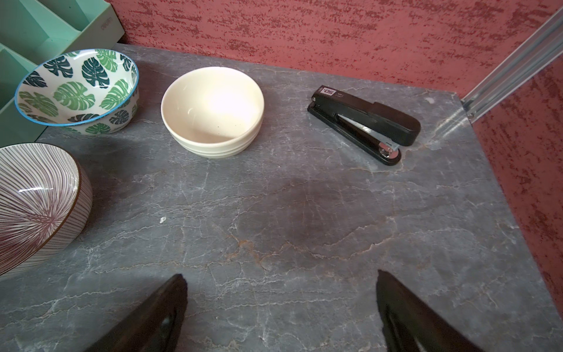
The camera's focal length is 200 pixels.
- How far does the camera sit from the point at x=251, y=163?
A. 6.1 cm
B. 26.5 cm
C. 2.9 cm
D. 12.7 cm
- B
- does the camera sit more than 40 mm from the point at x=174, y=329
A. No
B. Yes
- B
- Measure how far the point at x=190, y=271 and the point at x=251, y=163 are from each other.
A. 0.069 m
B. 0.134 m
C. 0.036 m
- B
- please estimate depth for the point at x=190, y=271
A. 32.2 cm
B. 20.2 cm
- B
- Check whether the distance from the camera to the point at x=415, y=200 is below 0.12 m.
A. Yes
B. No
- B
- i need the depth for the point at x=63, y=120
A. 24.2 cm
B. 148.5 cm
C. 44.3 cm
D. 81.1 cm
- A
